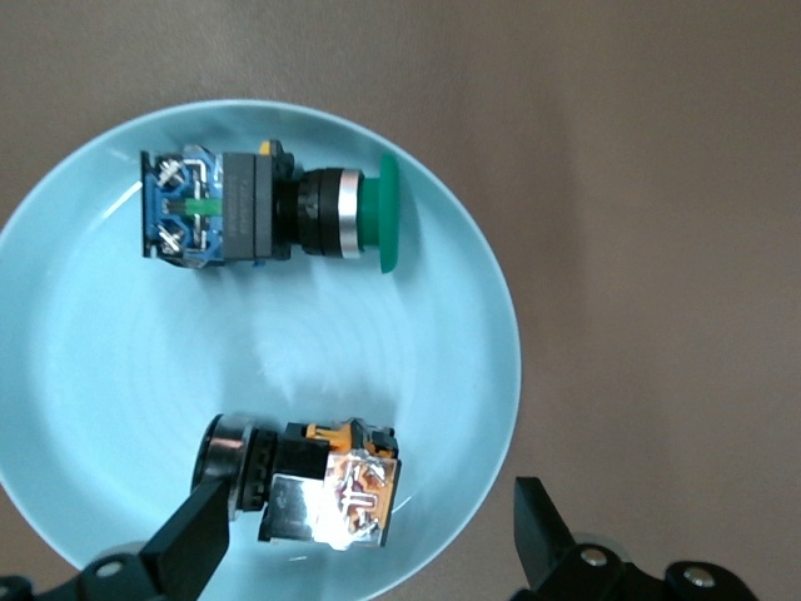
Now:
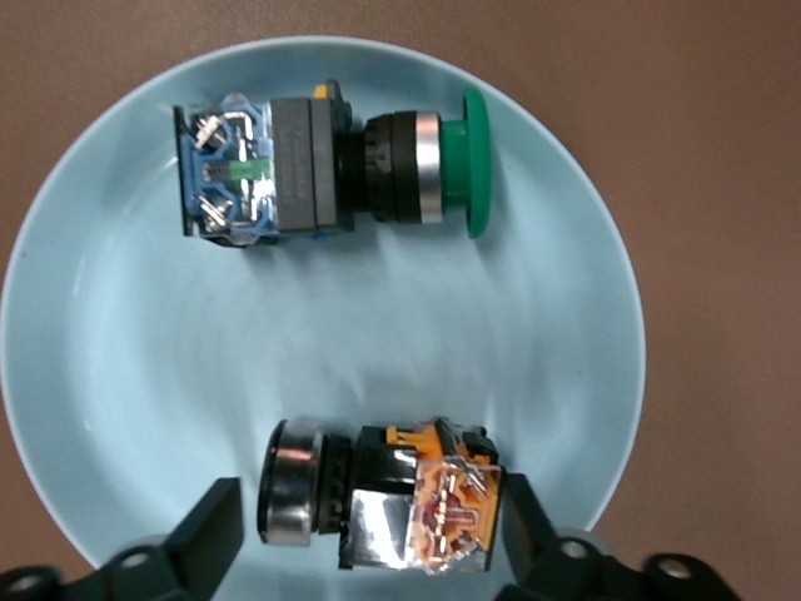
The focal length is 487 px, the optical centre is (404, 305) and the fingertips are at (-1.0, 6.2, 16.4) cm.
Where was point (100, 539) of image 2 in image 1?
[52, 516]
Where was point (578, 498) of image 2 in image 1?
[466, 490]
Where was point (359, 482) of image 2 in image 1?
[279, 468]
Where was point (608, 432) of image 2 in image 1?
[492, 435]
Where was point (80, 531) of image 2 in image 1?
[36, 509]
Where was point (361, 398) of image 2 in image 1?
[289, 399]
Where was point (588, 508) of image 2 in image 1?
[472, 498]
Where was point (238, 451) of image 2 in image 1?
[179, 440]
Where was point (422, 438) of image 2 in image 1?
[337, 435]
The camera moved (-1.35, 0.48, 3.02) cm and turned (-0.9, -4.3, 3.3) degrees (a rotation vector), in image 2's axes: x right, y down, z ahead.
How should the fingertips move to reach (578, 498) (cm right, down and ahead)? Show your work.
Same point in image 1: (466, 490)
Lens distortion: small
Without the rotation = (466, 490) rotated by (0.9, 4.3, -3.3) degrees = (514, 479)
Parallax in x = 514 - 578 = -64 px
Pixels from centre = 514 - 404 = 110 px
Depth = (focal length * move right - pixels from centre * move ahead) / parallax = (487 * (-1.35) - 110 * 3.02) / (-64) = (-657.45 - 332.2) / (-64) = -989.65 / (-64) = 15.5 cm
Right of the camera = (x - centre x) * depth / focal length = (578 - 404) * 15.5 / 487 = 5.5 cm
Down from the camera = (y - centre y) * depth / focal length = (498 - 305) * 15.5 / 487 = 6.1 cm
Offset = (right, down, depth) - fingertips = (5.5, 6.1, 15.5) - (-1.0, 6.2, 16.4) = (6.5, -0.1, -0.9) cm
Would the fingertips close on that exact spot? no
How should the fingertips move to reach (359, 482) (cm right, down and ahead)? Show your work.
Same point in image 1: (279, 468)
Lens distortion: small
Without the rotation = (279, 468) rotated by (0.9, 4.3, -3.3) degrees = (327, 463)
Parallax in x = 327 - 359 = -32 px
Pixels from centre = 327 - 404 = -77 px
Depth = (focal length * move right - pixels from centre * move ahead) / parallax = (487 * (-1.35) - (-77) * 3.02) / (-32) = (-657.45 - (-232.54)) / (-32) = -424.91 / (-32) = 13.3 cm
Right of the camera = (x - centre x) * depth / focal length = (359 - 404) * 13.3 / 487 = -1.2 cm
Down from the camera = (y - centre y) * depth / focal length = (482 - 305) * 13.3 / 487 = 4.8 cm
Offset = (right, down, depth) - fingertips = (-1.2, 4.8, 13.3) - (-1.0, 6.2, 16.4) = (-0.2, -1.4, -3.1) cm
Would the fingertips close on that exact spot? maybe
